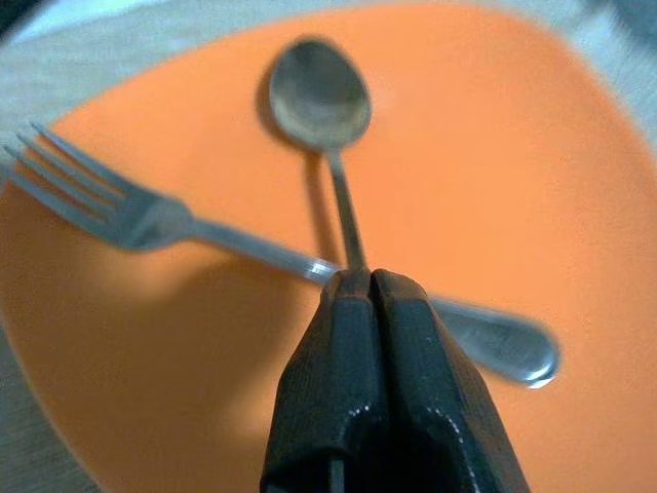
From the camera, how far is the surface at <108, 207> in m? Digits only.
0.135
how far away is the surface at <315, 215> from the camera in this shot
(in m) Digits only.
0.147
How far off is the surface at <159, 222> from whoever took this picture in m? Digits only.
0.135
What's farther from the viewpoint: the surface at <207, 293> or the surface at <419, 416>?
surface at <207, 293>
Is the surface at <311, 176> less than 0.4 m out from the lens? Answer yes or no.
yes
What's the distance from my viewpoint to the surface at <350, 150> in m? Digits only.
0.159
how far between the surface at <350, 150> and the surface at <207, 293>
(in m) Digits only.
0.076
